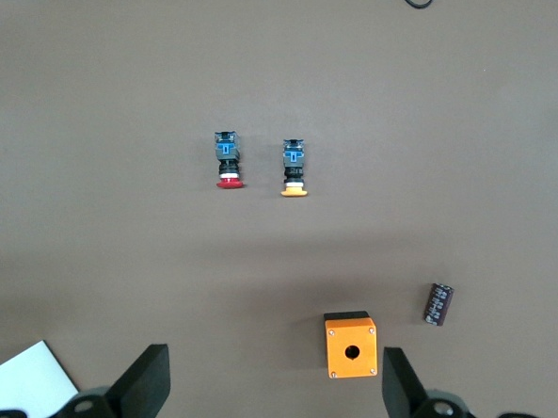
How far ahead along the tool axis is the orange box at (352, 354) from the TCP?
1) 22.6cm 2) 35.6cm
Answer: 2
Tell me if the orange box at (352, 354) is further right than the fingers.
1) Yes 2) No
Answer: 1
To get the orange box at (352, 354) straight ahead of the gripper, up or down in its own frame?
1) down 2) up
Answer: 1
